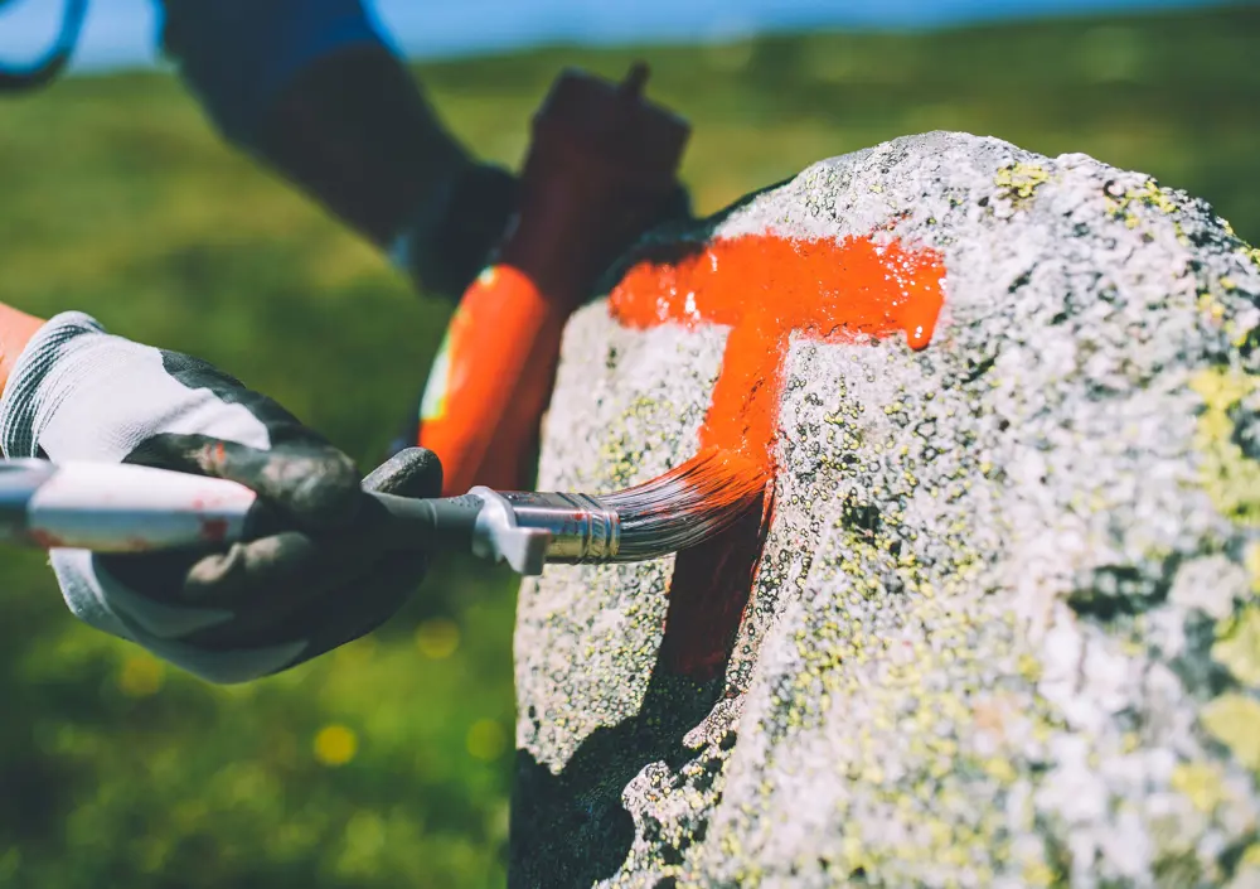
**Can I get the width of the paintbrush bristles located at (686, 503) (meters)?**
Around 0.030 m.

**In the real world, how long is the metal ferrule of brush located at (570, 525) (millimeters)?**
Around 45 mm.

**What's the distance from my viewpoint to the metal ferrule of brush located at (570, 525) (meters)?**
Around 0.528 m.

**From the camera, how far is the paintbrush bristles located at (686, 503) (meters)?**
Around 0.561 m.

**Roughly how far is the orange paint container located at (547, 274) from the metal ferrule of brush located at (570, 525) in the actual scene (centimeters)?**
Around 27.0 cm.

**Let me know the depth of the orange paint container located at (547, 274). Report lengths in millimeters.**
Around 770 mm.

